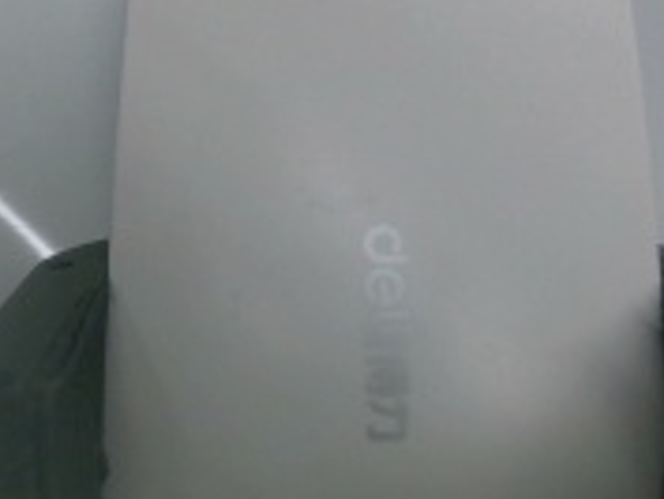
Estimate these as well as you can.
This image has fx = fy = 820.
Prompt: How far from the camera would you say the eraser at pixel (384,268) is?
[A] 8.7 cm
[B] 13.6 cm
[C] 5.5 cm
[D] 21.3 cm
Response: [A] 8.7 cm

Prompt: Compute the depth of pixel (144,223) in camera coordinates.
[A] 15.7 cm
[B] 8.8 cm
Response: [B] 8.8 cm

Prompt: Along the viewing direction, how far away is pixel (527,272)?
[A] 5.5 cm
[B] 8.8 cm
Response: [B] 8.8 cm

